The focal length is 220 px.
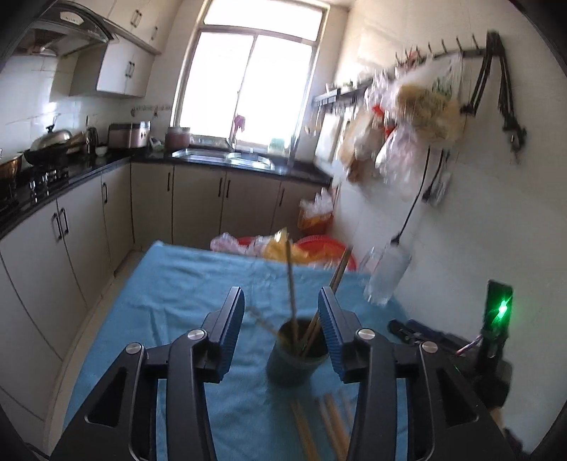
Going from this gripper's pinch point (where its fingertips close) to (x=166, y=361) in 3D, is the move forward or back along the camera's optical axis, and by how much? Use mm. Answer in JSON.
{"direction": "back", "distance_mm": 65}

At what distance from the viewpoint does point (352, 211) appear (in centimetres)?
113.4

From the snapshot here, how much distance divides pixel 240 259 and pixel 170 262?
0.189 meters

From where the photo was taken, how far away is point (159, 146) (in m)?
1.512

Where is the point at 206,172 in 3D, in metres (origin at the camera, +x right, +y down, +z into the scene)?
(-0.494, -0.418, 1.331)

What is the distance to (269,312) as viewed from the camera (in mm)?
438

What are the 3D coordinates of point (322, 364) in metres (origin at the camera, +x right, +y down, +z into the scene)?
(0.074, 0.235, 0.346)

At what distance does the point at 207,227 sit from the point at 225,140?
830 millimetres

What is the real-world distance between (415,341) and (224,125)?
2.056m

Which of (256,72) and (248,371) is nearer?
(248,371)

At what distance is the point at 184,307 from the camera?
1.270 ft

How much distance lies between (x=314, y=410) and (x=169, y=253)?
490 mm

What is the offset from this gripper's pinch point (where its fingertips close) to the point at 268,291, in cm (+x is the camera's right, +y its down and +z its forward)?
(-3.2, 9.3, 36.6)

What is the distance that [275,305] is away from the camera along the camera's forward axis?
46.2 cm

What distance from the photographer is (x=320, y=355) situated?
273 mm

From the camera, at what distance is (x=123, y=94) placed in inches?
41.94

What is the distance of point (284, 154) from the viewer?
1888 millimetres

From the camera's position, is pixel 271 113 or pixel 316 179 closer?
pixel 316 179

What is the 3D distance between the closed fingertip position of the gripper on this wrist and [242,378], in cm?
25.6

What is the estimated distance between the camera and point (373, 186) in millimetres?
948

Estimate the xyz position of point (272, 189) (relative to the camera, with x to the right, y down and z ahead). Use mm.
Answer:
(-63, -315, 1441)

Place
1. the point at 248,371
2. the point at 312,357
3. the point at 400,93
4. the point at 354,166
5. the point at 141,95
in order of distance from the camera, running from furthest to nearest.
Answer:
the point at 141,95 → the point at 354,166 → the point at 400,93 → the point at 248,371 → the point at 312,357

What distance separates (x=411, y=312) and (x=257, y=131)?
1841mm

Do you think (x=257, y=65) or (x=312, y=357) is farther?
(x=257, y=65)

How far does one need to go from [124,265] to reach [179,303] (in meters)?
1.383

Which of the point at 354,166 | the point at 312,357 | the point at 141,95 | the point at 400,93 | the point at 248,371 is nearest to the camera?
the point at 312,357

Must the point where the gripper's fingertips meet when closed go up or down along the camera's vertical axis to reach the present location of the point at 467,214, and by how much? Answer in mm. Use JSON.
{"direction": "up", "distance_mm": 95}
